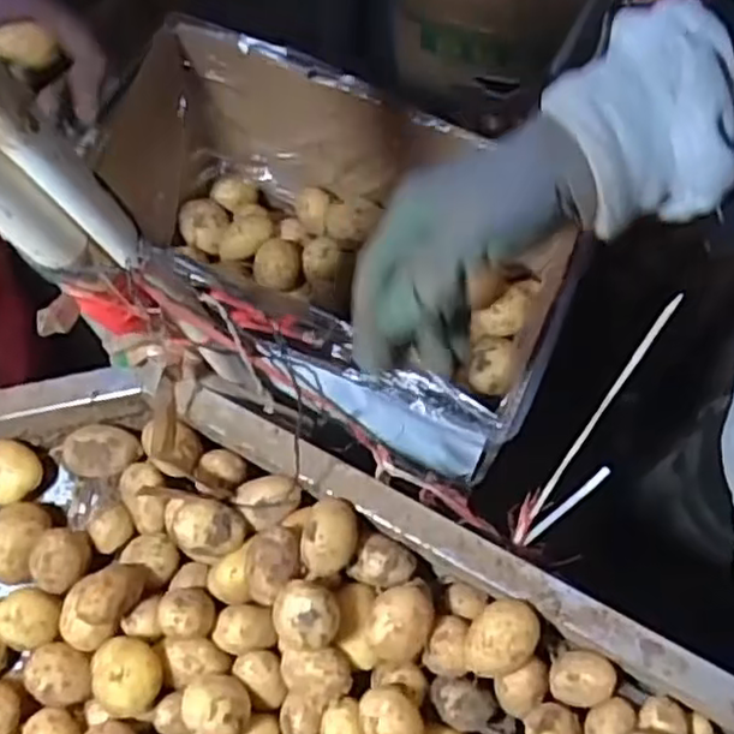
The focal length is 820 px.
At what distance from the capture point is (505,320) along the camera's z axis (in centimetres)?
75.1

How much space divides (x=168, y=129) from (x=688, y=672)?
0.67 metres

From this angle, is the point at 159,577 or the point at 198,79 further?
the point at 198,79

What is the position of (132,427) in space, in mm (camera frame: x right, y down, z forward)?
(-186, 48, 660)

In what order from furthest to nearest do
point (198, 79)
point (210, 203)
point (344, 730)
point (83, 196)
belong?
point (210, 203) → point (198, 79) → point (344, 730) → point (83, 196)

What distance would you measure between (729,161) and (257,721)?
44.4 cm

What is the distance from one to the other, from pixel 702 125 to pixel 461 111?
85.0 centimetres

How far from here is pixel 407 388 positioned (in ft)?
1.93

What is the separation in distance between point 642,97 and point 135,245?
273mm

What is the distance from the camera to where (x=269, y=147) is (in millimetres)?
838

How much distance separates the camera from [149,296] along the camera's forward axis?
18.62 inches

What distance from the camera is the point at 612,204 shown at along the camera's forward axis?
1.382 feet

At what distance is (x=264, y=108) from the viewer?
2.609 feet

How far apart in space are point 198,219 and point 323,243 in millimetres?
130

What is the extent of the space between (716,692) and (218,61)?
65.2cm

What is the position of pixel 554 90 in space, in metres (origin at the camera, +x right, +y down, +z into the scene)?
(0.096, -0.141, 0.421)

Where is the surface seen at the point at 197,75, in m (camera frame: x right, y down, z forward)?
(-0.157, -0.271, 0.784)

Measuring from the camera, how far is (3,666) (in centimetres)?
58.3

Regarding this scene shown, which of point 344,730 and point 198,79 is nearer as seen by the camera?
point 344,730

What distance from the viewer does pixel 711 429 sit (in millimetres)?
739

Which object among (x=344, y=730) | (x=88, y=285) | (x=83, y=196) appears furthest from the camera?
(x=344, y=730)

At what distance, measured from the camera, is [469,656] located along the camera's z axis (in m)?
0.51
